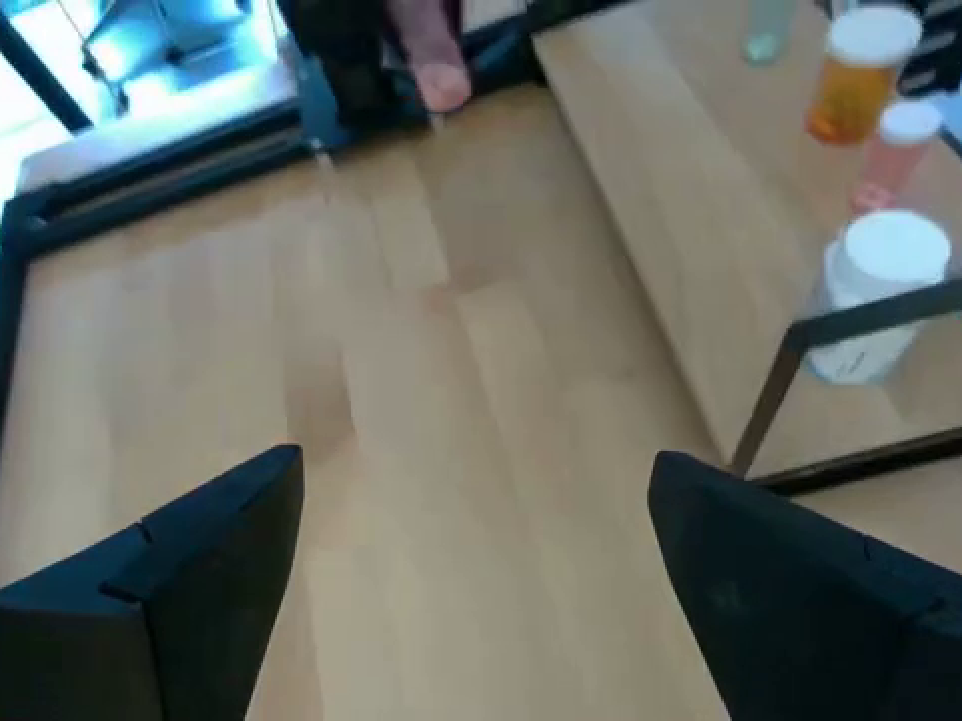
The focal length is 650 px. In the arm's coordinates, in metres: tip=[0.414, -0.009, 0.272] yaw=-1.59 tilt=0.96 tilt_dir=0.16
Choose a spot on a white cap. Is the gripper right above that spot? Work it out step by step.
White cap: at (876, 33)
Spot straight below the gripper: (573, 694)
Error right in the picture ≈ 0.216 m
Error up in the picture ≈ 0.315 m
Picture right, in the arm's axes = (cos(yaw), sin(yaw)) = (cos(-1.59), sin(-1.59)) = (-0.019, -1.000)
Picture up, in the arm's axes = (-sin(yaw), cos(yaw)) = (1.000, -0.019)
Move = error right × picture right + error up × picture up = 0.216 × (-0.019, -1.000) + 0.315 × (1.000, -0.019) = (0.311, -0.222) m
New position = tip + move = (0.414, -0.009) + (0.311, -0.222) = (0.725, -0.231) m
Length of the move = √(0.311² + (-0.222)²) = 0.382 m
Lined up (within 0.02 m)? 0.382 ≥ 0.02, so no
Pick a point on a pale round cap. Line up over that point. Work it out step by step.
Pale round cap: at (892, 253)
Spot straight below the gripper: (573, 694)
Error right in the picture ≈ 0.160 m
Error up in the picture ≈ 0.148 m
Picture right, in the arm's axes = (cos(yaw), sin(yaw)) = (cos(-1.59), sin(-1.59)) = (-0.019, -1.000)
Picture up, in the arm's axes = (-sin(yaw), cos(yaw)) = (1.000, -0.019)
Move = error right × picture right + error up × picture up = 0.160 × (-0.019, -1.000) + 0.148 × (1.000, -0.019) = (0.145, -0.163) m
New position = tip + move = (0.414, -0.009) + (0.145, -0.163) = (0.559, -0.172) m
Length of the move = √(0.145² + (-0.163)²) = 0.218 m
Lined up already (within 0.02 m)? 0.218 ≥ 0.02, so no
